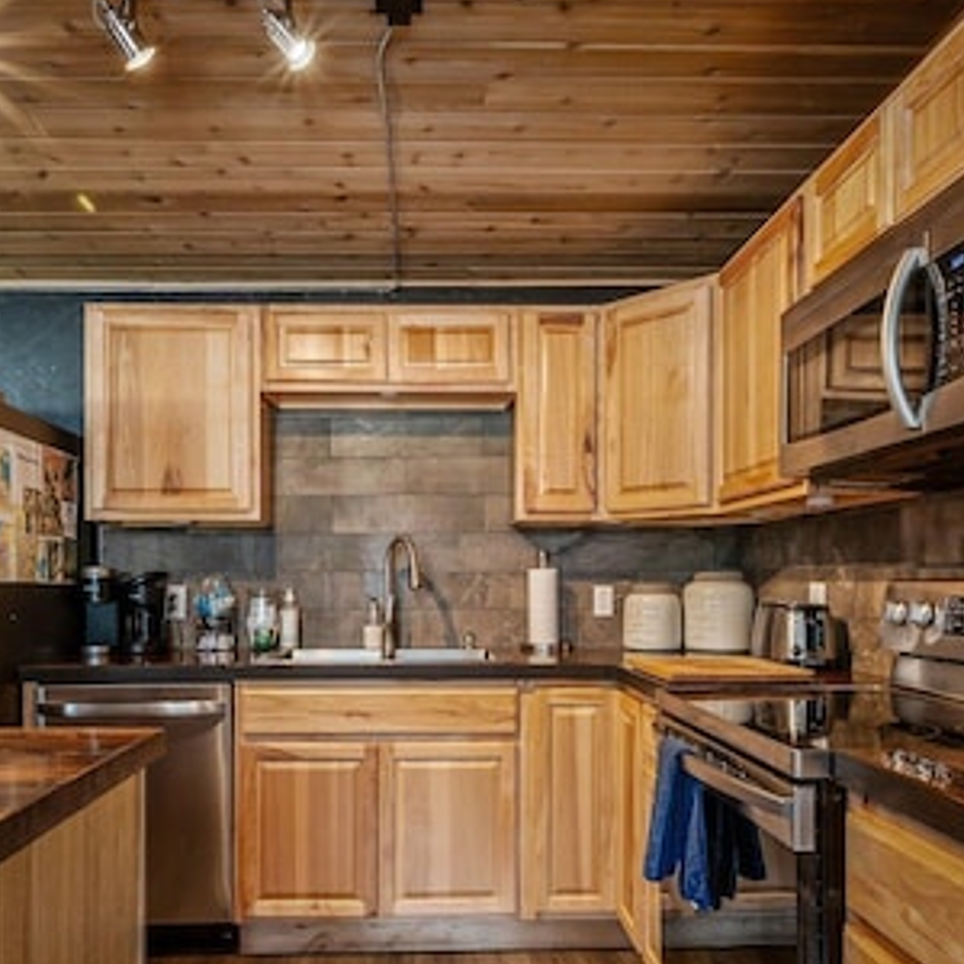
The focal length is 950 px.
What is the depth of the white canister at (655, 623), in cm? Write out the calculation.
Edge pixels: (651, 583), (651, 653)
Actual size ≈ 23.9 cm
Size in the image = 653 - 583 = 70 px
Distance = focal length * actual size / size in the image = 950 * 23.9 / 70 = 324.4 cm
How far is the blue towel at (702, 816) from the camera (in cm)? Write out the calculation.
Edge pixels: (686, 745), (687, 903)
Actual size ≈ 29.3 cm
Size in the image = sqrt((687 - 686)^2 + (903 - 745)^2) = 158 px
Distance = focal length * actual size / size in the image = 950 * 29.3 / 158 = 176.2 cm
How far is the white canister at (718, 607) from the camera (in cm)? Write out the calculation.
Edge pixels: (718, 570), (718, 654)
Actual size ≈ 27.9 cm
Size in the image = 654 - 570 = 84 px
Distance = focal length * actual size / size in the image = 950 * 27.9 / 84 = 315.5 cm
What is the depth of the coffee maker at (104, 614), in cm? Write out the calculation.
Edge pixels: (101, 564), (102, 663)
Actual size ≈ 36.0 cm
Size in the image = sqrt((102 - 101)^2 + (663 - 564)^2) = 99 px
Distance = focal length * actual size / size in the image = 950 * 36.0 / 99 = 345.5 cm
